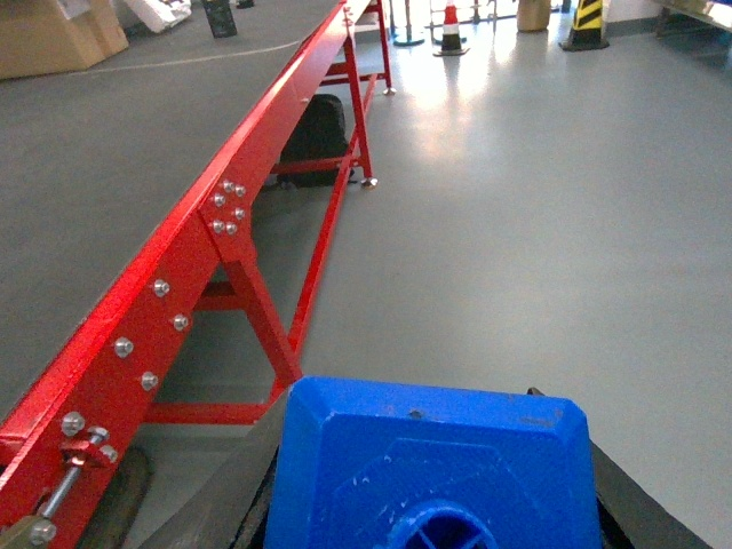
Between the spot at (133, 262) and the spot at (204, 151), the lens is nearest to the spot at (133, 262).
Measured in 3D, the distance from the spot at (567, 503) to the spot at (38, 285) is 24.3in.
Straight-line distance, the spot at (204, 151) to the spot at (133, 262): 12.0in.
Taking depth into account, the spot at (53, 26) and the spot at (71, 432) are 57.4in apart.
The spot at (38, 285) lies at roughly 20.6in from the camera.
In camera coordinates, the spot at (567, 503) has a depth of 2.4in.
